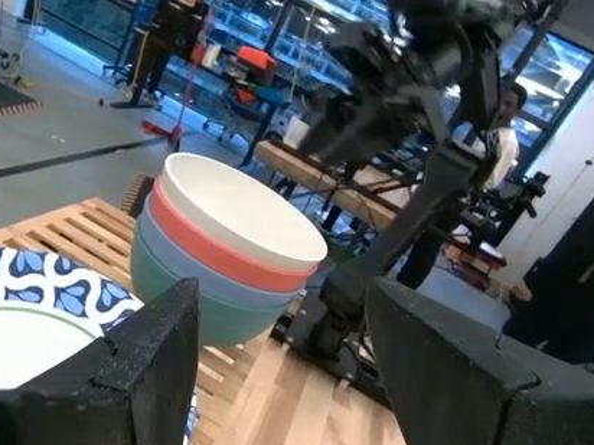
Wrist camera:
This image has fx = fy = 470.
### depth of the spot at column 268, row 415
Approx. 63.1 cm

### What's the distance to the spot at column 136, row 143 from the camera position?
Approx. 404.9 cm

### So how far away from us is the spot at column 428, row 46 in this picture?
Approx. 49.1 cm

